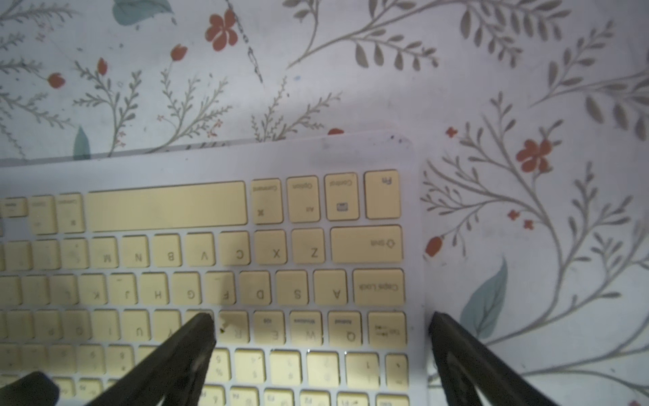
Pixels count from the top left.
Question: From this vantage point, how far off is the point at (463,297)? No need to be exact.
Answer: Around 0.10 meters.

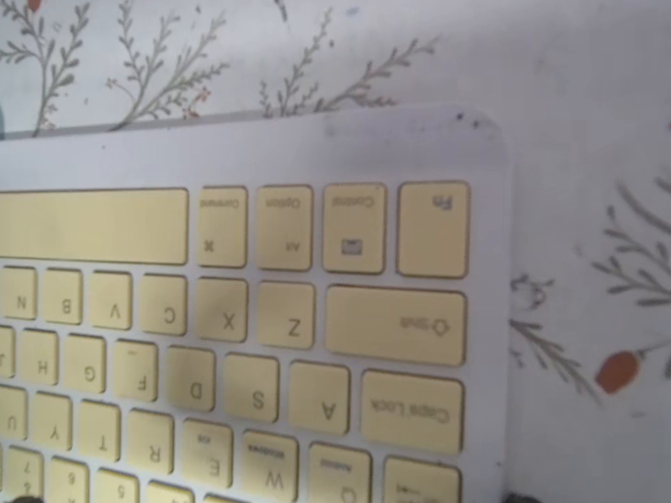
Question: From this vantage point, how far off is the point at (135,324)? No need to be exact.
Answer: Around 0.12 meters.

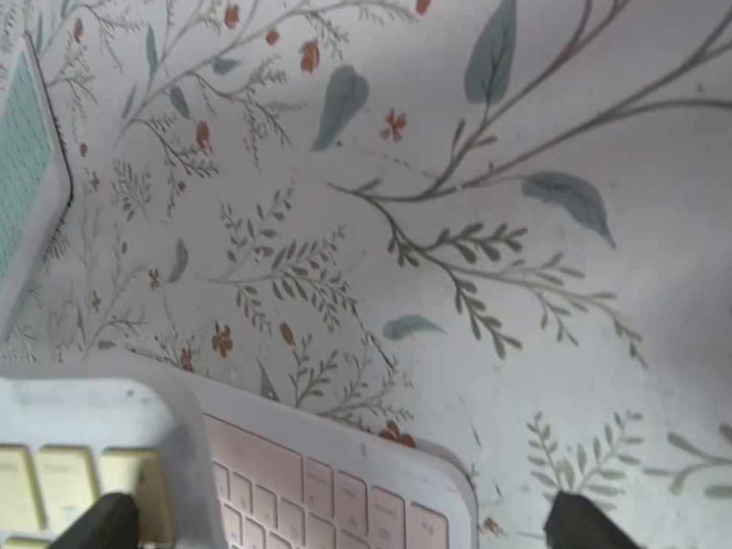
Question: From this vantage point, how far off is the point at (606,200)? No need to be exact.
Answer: Around 0.13 meters.

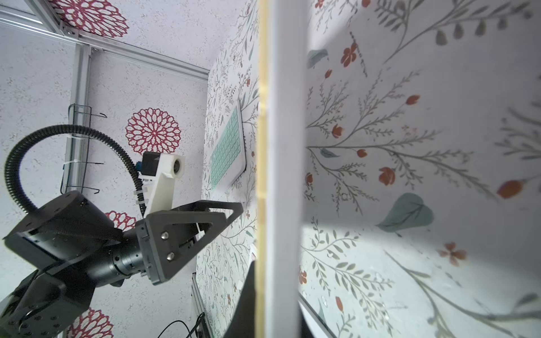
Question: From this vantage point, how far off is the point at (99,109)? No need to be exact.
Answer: Around 0.60 meters.

